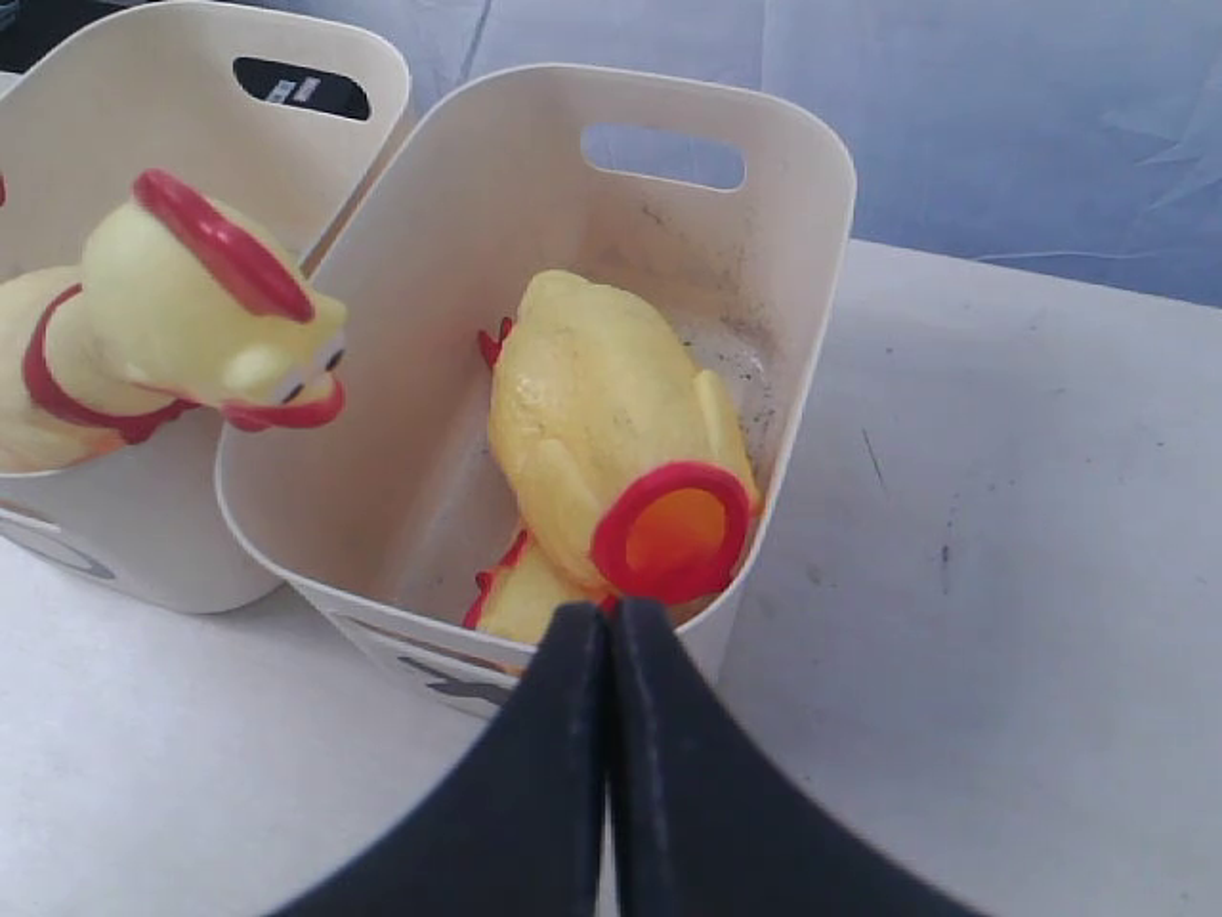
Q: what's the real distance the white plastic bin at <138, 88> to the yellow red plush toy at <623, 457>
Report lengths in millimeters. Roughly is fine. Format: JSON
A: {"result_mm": 330}
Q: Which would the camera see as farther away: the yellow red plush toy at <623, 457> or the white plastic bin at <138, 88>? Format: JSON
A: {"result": "white plastic bin"}
